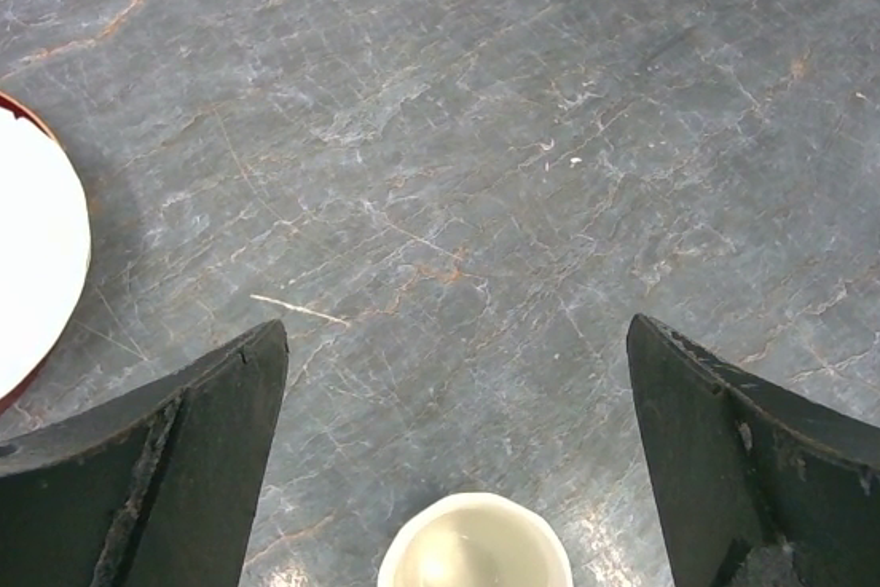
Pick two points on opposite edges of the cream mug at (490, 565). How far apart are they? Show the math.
True size ≈ 7.9 cm
Edge pixels: (381, 565), (568, 565)
Size in pixels = 568 − 381 = 187 px
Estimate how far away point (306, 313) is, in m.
0.414
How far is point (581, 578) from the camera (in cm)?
36.2
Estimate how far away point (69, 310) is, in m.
0.339
